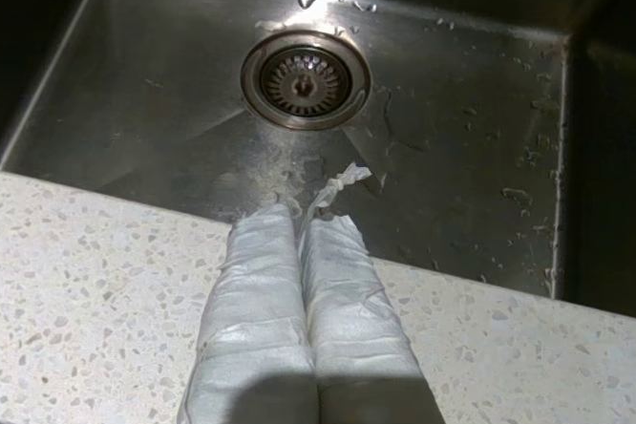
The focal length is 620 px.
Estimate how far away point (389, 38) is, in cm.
55.8
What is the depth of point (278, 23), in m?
0.572
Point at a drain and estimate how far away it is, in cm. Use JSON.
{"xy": [306, 70], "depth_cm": 54.9}
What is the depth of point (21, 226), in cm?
22.1
